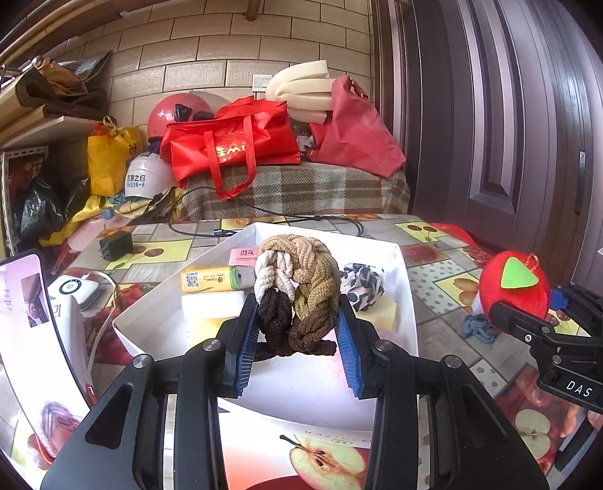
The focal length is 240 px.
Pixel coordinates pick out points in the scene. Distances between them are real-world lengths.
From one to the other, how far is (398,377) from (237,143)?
0.641 m

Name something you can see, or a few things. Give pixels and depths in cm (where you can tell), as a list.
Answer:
- white box [405, 301]: 23.7 cm
- cable [298, 217]
- yellow tube [213, 277]: 22.4 cm
- blue hair tie [479, 328]
- patterned scrunchie [362, 285]: 21.0 cm
- phone [31, 339]

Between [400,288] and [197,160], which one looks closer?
[400,288]

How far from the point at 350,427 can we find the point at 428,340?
138 mm

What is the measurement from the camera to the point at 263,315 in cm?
10.0

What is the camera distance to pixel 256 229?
1.324 ft

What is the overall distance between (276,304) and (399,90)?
3.132ft

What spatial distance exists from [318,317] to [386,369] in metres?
0.040

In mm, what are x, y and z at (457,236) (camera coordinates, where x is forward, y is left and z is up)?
(700, -541, 30)

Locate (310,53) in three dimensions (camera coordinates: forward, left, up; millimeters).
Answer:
(808, -45, 850)

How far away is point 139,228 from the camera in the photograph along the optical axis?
1.522 ft

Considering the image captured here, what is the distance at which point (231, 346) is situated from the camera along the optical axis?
0.075m

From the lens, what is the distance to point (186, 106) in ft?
2.006

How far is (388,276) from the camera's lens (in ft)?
1.077

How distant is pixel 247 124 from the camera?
573 mm

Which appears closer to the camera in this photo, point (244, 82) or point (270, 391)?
point (270, 391)

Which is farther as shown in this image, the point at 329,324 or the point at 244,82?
the point at 244,82

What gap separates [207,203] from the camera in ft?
2.121
